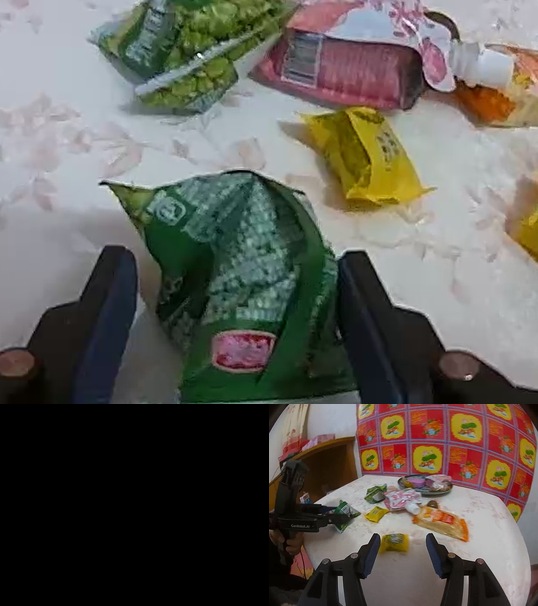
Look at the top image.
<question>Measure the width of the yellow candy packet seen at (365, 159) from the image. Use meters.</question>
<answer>0.026 m, roughly.</answer>
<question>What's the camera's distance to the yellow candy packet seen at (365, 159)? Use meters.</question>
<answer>0.158 m, roughly.</answer>
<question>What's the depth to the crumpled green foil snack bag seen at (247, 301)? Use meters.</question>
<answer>I'd say 0.098 m.</answer>
